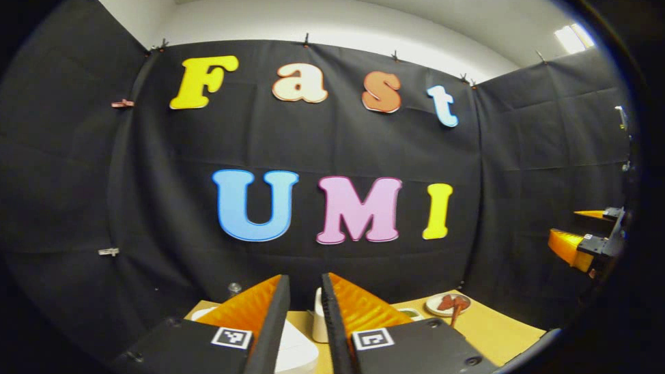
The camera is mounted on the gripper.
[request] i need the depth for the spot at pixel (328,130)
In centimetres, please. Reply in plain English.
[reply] Along the camera's viewing axis, the spot at pixel (328,130) is 85.2 cm out.
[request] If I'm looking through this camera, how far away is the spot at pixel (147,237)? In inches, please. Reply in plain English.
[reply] Relative to the camera, the spot at pixel (147,237) sits at a depth of 25.6 in.
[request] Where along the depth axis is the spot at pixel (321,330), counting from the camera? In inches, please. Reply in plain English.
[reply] From the viewpoint of this photo, the spot at pixel (321,330) is 20.6 in away.
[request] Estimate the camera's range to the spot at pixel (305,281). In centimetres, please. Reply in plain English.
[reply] The distance from the camera to the spot at pixel (305,281) is 81.4 cm.
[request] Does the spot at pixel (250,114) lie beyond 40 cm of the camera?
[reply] Yep.
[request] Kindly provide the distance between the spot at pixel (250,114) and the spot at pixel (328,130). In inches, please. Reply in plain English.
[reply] The estimated distance from the spot at pixel (328,130) to the spot at pixel (250,114) is 12.8 in.
